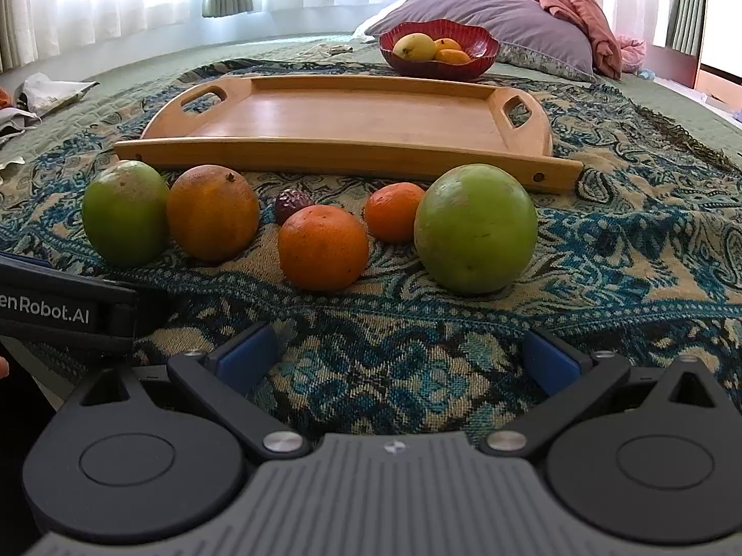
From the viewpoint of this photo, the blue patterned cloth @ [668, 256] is 18.6 centimetres away.
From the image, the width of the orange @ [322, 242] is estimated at 3.9 centimetres.
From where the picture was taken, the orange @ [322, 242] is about 15.5 centimetres away.
